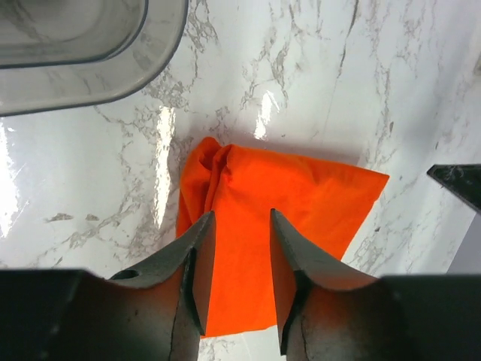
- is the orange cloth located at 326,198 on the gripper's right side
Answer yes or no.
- yes
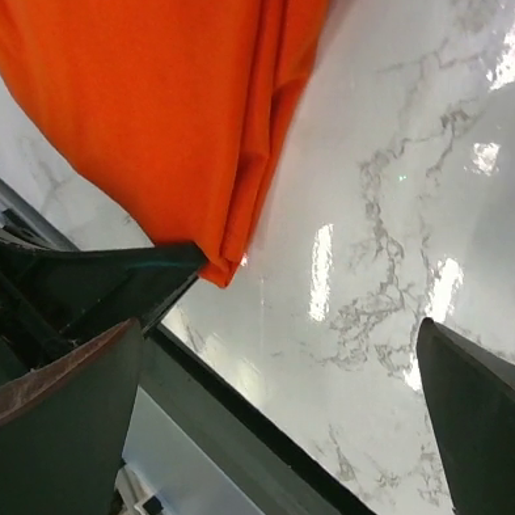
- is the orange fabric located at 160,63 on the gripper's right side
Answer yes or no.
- no
